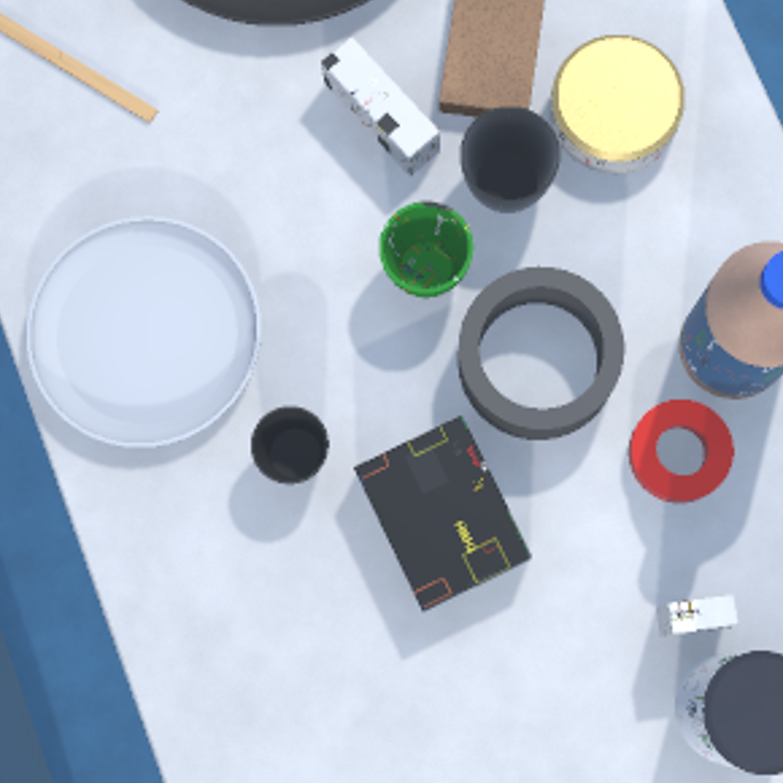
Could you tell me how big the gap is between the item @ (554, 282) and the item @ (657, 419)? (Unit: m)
0.024 meters

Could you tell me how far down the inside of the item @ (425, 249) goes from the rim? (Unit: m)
0.051 meters

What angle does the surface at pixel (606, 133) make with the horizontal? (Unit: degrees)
1°

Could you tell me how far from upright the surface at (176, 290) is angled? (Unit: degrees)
90°

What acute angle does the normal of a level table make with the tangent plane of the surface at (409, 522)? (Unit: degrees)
90°

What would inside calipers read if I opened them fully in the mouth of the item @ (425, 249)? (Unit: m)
0.052 meters

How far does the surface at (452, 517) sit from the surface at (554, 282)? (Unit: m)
0.157 meters

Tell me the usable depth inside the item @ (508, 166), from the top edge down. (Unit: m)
0.058 meters

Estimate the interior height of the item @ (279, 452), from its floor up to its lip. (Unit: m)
0.038 meters

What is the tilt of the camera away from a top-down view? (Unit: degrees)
10°

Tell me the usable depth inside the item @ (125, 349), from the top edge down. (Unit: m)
0.012 meters

